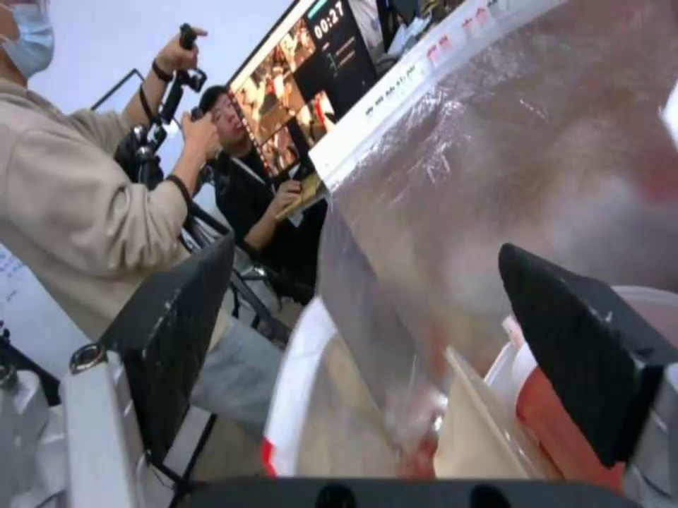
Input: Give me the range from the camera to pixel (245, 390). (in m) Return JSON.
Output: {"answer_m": 1.069}
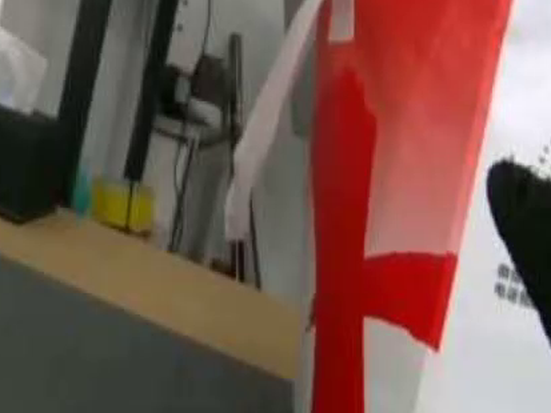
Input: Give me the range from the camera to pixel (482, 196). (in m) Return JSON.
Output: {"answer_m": 0.268}
